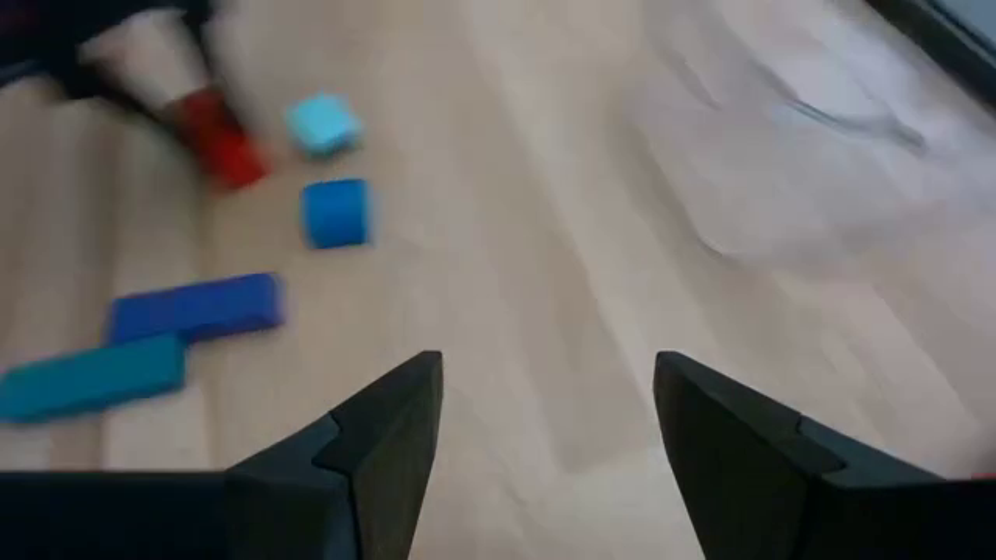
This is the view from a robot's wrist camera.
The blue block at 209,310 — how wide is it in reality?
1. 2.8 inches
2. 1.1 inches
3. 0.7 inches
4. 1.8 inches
2

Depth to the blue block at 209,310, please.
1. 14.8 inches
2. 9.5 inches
2

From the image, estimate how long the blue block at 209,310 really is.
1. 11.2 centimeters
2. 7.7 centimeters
2

